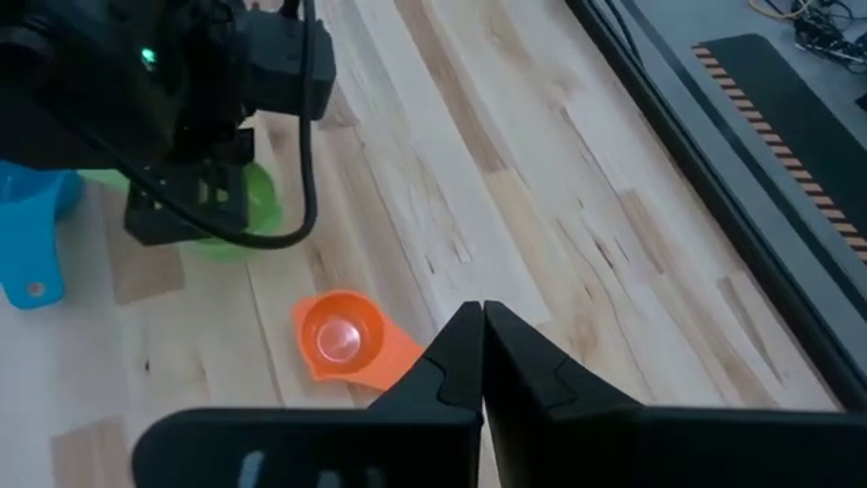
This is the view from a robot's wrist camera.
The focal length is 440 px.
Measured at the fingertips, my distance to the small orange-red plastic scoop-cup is 22.8 centimetres.
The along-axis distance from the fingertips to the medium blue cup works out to 19.4 centimetres.
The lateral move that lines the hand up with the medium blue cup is 28.5 centimetres left.
